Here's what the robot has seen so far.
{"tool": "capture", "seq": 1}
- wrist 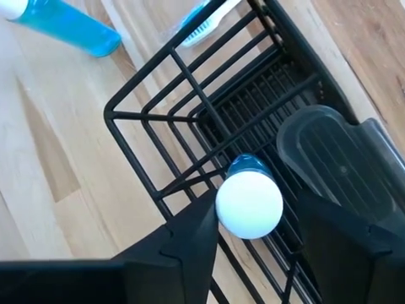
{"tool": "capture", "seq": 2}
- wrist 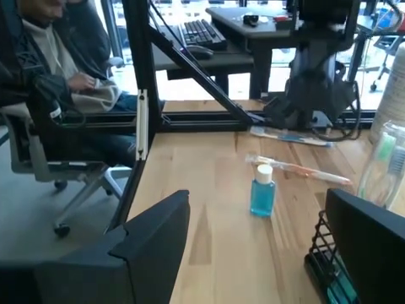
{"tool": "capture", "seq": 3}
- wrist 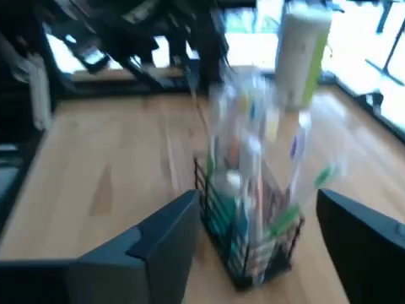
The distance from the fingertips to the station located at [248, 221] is 17.0 centimetres.
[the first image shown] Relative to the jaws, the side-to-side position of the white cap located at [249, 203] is 0.6 centimetres left.
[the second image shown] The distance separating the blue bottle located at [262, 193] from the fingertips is 30.6 centimetres.
